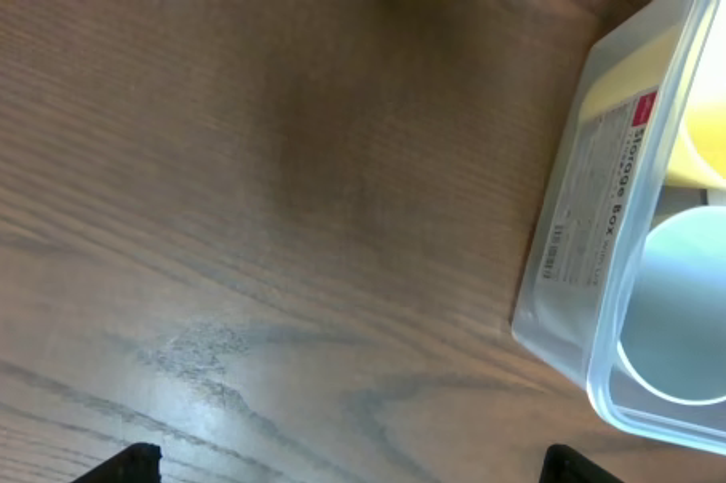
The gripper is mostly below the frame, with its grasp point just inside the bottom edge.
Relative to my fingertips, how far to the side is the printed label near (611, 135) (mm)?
112 millimetres to the right
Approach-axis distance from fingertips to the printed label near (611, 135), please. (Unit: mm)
approx. 150 millimetres
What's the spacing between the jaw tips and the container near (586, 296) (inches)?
approx. 5.8 inches
